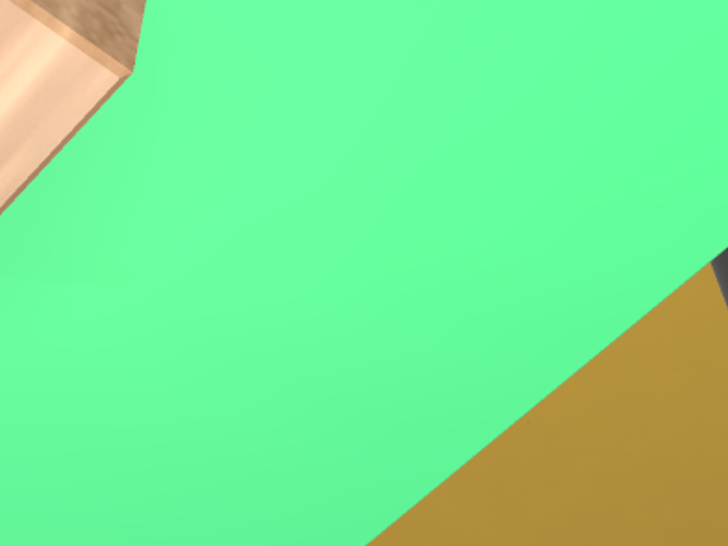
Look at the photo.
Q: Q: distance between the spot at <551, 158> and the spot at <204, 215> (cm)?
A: 7.3 centimetres
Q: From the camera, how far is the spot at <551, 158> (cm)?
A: 26.0 centimetres
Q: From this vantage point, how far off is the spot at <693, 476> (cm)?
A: 145.3 centimetres
